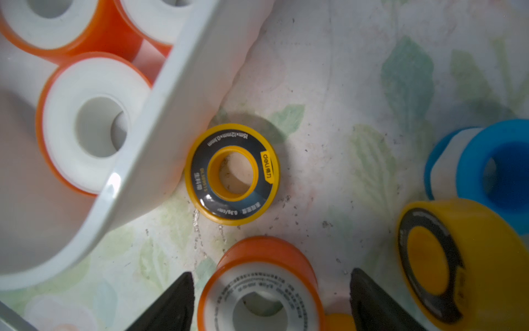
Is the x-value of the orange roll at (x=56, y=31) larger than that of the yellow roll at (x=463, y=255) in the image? no
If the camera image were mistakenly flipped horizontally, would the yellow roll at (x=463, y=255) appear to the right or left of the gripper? left
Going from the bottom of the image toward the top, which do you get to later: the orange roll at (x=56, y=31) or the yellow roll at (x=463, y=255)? the orange roll
